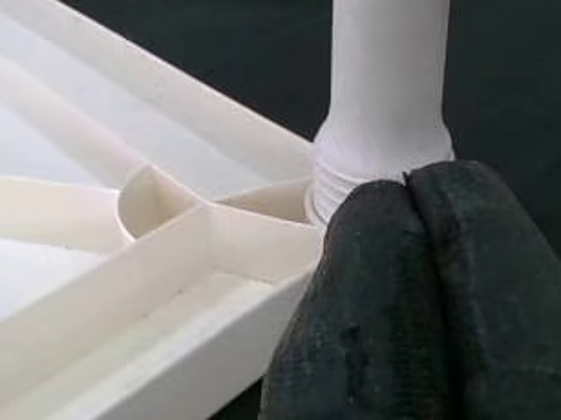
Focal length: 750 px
Query: How far is pixel <463, 223> from pixel <313, 338>? Measure in meters. Round it. Format: JSON
Result: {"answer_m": 0.02}
Query: What distance is pixel <313, 338> from the camera at? Measure in meters. Round it. Format: JSON
Result: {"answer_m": 0.07}
Query: Compute the depth of pixel <119, 325> in camera coordinates. Measure in meters. Round it. Format: JSON
Result: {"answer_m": 0.25}
